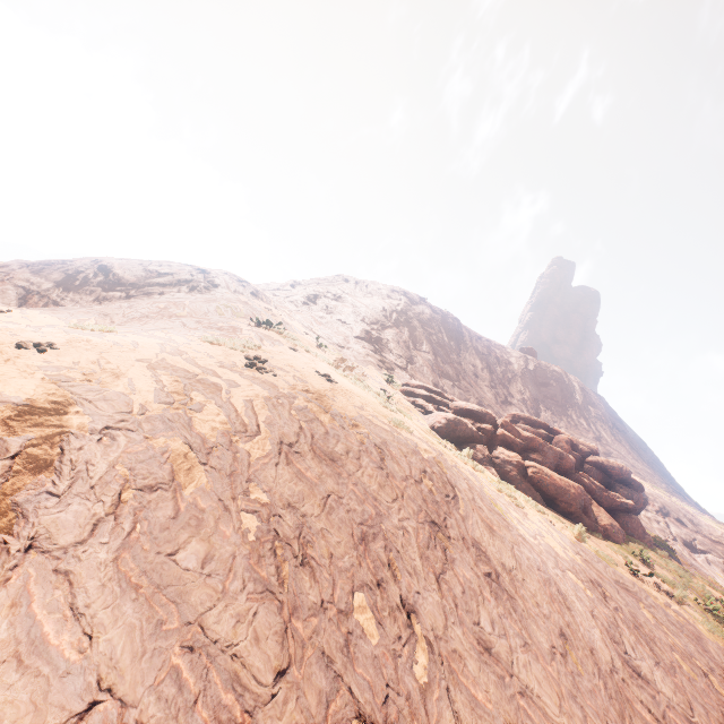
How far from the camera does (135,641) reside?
261 centimetres

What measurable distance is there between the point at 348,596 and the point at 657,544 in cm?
2260

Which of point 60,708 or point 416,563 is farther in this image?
point 416,563

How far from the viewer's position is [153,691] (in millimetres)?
2463

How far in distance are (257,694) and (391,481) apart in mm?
3977

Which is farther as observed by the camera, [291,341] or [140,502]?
[291,341]

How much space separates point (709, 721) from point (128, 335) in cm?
1362

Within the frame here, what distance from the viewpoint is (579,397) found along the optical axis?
184ft

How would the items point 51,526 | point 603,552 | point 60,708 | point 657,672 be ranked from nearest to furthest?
point 60,708
point 51,526
point 657,672
point 603,552

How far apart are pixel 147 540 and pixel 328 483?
2.71m

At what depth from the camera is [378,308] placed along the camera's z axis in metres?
34.2

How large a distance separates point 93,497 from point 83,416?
3.65 ft

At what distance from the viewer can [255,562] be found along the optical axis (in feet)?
12.2

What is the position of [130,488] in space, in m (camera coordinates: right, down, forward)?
(-2.26, 1.23, 3.53)

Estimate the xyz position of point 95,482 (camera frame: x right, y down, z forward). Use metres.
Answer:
(-2.48, 1.12, 3.36)

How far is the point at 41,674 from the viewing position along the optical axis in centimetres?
219

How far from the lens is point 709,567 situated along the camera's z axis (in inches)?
955

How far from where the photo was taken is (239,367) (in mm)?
7730

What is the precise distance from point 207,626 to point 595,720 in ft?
19.0

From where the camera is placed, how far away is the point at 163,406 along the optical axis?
4871 millimetres

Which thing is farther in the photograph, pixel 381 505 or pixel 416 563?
pixel 381 505

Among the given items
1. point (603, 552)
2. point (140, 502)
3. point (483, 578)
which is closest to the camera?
point (140, 502)

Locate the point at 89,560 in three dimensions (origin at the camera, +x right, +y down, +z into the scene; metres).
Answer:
(-2.13, 1.55, 2.83)
